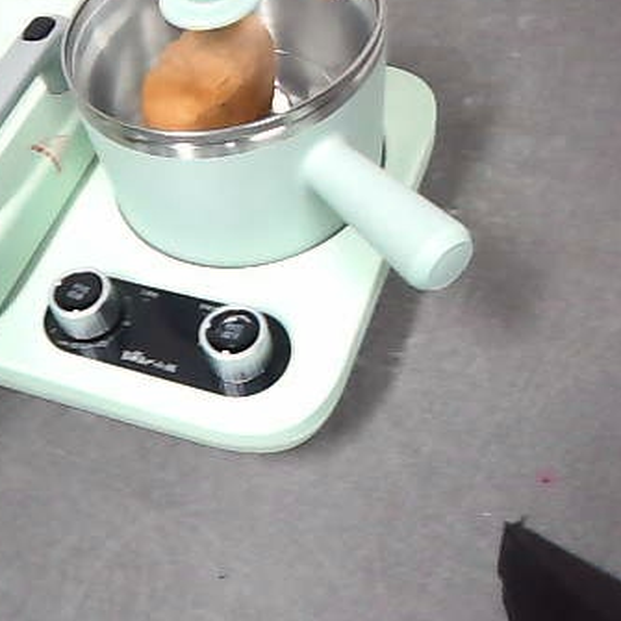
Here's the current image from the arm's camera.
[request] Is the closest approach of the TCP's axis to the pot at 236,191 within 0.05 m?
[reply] yep
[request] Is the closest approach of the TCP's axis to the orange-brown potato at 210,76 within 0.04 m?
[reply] nope
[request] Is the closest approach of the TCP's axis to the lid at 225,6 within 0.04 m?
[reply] nope
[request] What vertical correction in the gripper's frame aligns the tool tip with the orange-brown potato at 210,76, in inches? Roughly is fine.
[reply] Move the gripper 2 in up.
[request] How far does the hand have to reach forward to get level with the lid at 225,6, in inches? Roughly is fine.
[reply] About 12 in, forward only.
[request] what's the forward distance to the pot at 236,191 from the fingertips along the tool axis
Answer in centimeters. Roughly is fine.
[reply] The pot at 236,191 is 28 cm ahead.
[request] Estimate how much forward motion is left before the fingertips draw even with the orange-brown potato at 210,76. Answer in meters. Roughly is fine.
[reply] Close to 0.31 m.
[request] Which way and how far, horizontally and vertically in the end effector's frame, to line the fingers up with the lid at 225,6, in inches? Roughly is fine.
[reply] It's 1 in right and 3 in up in the gripper's frame.
